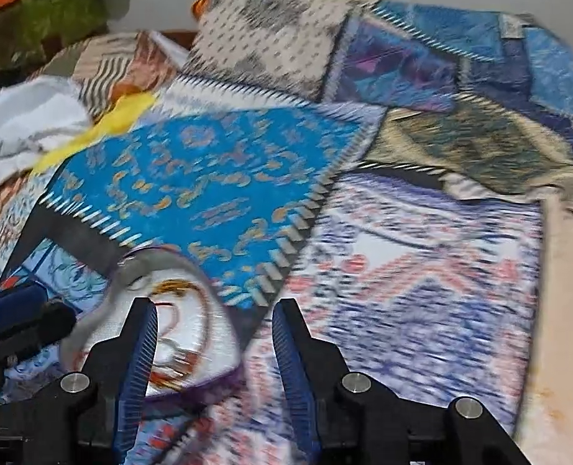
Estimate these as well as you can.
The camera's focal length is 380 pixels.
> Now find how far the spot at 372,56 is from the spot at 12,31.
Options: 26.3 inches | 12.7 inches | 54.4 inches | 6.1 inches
54.4 inches
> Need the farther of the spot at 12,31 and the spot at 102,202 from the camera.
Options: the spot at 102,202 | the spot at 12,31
the spot at 12,31
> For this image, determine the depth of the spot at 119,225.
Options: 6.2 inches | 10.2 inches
10.2 inches
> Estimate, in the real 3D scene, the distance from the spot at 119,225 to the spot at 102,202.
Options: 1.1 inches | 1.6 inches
1.1 inches
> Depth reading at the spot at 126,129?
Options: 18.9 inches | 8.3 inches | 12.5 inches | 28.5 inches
18.9 inches
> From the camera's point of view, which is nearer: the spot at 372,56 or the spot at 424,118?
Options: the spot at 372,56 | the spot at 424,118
the spot at 424,118
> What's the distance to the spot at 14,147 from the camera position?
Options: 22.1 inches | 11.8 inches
22.1 inches
